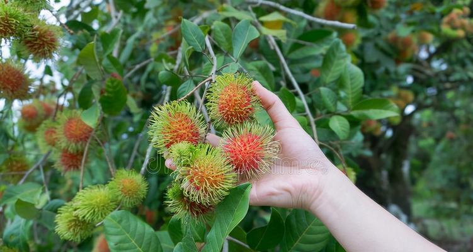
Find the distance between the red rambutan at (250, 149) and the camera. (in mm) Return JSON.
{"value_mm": 555}
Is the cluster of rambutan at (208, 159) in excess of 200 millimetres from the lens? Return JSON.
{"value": true}
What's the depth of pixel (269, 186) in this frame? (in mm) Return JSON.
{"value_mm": 591}
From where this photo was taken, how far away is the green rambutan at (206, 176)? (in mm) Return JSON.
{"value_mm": 527}
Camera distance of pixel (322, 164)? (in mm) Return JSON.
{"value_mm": 605}
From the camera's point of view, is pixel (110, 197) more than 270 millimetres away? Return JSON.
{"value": true}
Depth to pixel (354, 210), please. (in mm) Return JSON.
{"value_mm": 578}
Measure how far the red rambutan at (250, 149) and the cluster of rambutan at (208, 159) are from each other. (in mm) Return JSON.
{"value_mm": 48}
